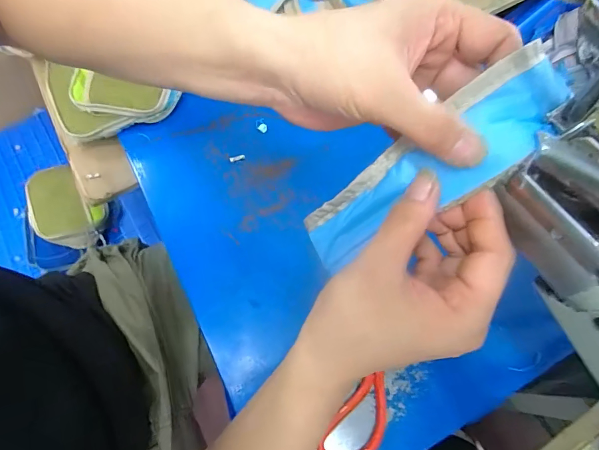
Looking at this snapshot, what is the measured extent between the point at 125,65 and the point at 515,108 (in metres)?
0.241

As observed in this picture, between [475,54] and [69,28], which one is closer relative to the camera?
[475,54]

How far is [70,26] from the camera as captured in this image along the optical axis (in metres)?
0.239

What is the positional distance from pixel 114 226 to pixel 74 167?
1.017 feet

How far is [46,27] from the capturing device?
0.802ft

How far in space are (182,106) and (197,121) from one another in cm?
3.2

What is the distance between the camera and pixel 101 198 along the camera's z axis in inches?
20.70

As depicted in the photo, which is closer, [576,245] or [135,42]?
[576,245]

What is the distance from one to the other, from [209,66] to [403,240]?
0.500ft

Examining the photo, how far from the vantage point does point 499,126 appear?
191 millimetres

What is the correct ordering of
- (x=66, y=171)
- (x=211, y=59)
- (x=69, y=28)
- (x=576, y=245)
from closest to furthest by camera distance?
(x=576, y=245) < (x=211, y=59) < (x=69, y=28) < (x=66, y=171)

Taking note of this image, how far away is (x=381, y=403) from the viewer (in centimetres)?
38.8

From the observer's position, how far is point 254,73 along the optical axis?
0.207 meters

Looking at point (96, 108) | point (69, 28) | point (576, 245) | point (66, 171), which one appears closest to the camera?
point (576, 245)

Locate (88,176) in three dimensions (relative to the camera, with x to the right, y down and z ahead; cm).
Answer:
(-30.6, -7.0, 53.7)

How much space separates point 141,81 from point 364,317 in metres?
0.219

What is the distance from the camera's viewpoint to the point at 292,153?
51.7 cm

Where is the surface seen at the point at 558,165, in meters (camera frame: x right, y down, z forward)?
(0.124, -0.028, 0.177)

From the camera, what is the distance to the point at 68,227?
32.25 inches

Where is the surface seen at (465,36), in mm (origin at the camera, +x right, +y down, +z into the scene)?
(88, -100, 196)

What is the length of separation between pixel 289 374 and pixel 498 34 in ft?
0.726

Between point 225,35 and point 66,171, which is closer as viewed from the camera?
point 225,35

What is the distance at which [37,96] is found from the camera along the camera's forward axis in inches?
37.91
